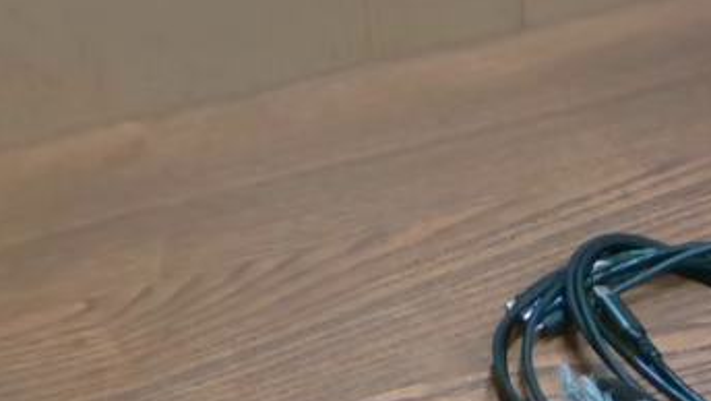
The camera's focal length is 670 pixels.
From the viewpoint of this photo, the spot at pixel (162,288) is 394 millimetres away.
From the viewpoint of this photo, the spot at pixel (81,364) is 346 millimetres away.
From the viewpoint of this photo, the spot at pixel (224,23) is 580 millimetres away.
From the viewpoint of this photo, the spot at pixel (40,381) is 339 millimetres away.
